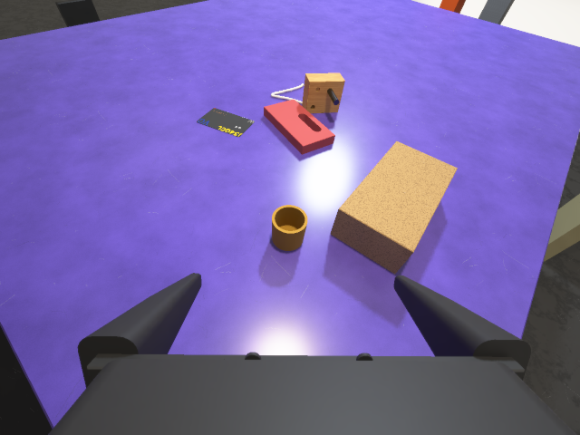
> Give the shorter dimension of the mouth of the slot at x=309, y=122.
16 mm
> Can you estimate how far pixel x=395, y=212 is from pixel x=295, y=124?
238 mm
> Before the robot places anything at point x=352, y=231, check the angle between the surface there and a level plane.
90 deg
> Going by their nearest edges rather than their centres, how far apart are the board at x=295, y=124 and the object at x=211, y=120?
25 mm
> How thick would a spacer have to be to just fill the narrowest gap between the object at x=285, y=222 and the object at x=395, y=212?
33 mm
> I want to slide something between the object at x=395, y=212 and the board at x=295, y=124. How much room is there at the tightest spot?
93 mm
